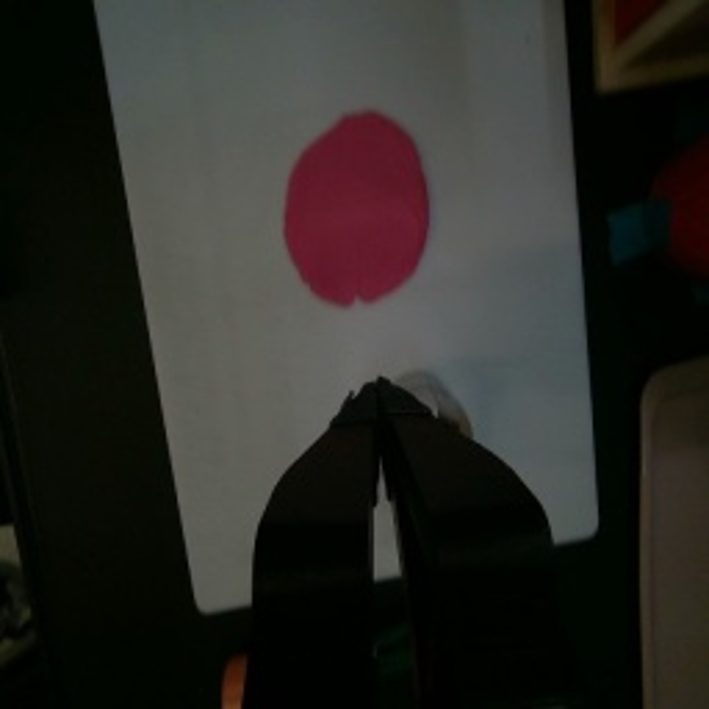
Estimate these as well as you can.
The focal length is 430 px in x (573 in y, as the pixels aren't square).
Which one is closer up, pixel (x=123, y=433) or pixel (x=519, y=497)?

Pixel (x=519, y=497).

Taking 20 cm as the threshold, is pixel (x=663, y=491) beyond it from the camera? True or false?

True.

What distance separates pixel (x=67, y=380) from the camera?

26.9 cm.

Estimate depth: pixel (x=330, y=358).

26.8 cm.

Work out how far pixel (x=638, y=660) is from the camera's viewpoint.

28.5 cm.

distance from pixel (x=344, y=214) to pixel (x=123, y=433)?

17.2 cm.

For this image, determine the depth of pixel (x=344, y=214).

25.9 cm.

